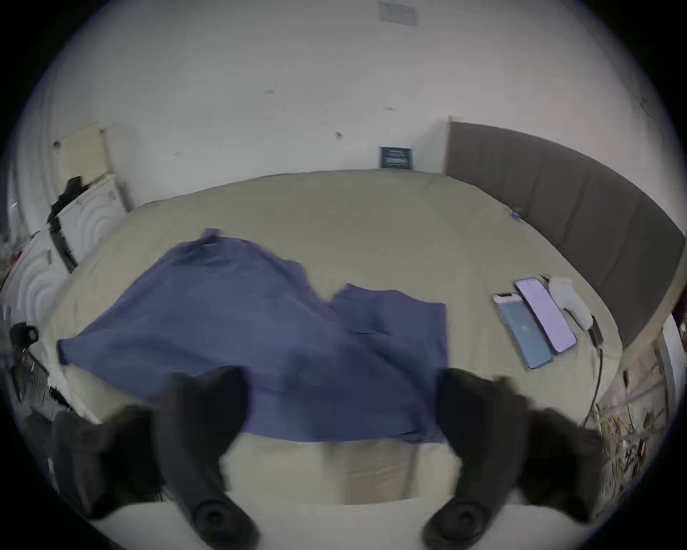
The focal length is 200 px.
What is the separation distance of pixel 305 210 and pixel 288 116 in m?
0.691

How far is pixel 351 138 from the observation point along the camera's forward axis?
3.000 ft

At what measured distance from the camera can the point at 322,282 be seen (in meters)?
0.338

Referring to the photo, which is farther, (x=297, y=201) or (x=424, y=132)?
(x=424, y=132)

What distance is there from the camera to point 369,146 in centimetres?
95.1

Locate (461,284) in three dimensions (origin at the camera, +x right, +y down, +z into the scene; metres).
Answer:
(0.212, 0.016, 0.327)

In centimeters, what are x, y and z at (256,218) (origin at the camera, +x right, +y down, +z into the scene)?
(-25.1, -16.3, 53.3)

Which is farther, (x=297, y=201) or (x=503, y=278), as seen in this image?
(x=297, y=201)

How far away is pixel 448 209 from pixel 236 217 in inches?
25.36

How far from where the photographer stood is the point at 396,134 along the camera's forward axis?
0.905 m

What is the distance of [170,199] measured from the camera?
91.5 cm

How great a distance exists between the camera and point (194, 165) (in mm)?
880

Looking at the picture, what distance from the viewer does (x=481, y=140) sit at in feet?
1.956

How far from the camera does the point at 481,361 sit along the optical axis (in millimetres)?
222

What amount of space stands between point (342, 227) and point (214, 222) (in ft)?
1.339

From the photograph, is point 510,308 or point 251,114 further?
point 251,114

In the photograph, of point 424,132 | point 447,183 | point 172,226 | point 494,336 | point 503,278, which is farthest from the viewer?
point 424,132

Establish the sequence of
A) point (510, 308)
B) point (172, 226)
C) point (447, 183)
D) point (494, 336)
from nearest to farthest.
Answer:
point (494, 336) → point (510, 308) → point (172, 226) → point (447, 183)

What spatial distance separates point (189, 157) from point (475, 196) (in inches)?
58.07

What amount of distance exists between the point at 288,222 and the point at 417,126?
37.19 inches

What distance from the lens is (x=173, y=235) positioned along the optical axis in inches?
19.64

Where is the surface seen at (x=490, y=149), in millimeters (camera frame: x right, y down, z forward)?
(572, -490, 556)

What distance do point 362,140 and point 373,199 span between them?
0.574 metres
